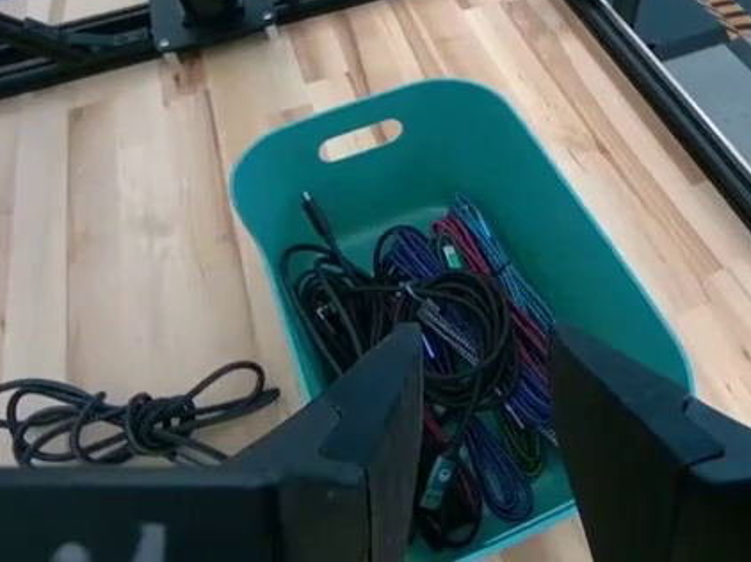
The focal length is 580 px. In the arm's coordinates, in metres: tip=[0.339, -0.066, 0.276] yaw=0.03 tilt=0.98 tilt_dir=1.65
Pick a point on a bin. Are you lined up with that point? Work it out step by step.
Bin: at (620, 303)
Spot straight below the gripper: (484, 557)
Gap right in the image ~ 0.078 m
Gap up in the image ~ 0.113 m
Image right, in the arm's axes = (cos(yaw), sin(yaw)) = (cos(0.03), sin(0.03)) = (1.000, 0.030)
Image up, in the arm's axes = (-sin(yaw), cos(yaw)) = (-0.030, 1.000)
Move = gap right * image right + gap up * image up = 0.078 * (1.000, 0.030) + 0.113 * (-0.030, 1.000) = (0.075, 0.115) m
Target = tip + move = (0.339, -0.066) + (0.075, 0.115) = (0.414, 0.049) m
Distance to move = sqrt(0.075**2 + 0.115**2) = 0.137 m
Lined up (within 0.02 m)? 0.137 >= 0.02, so no
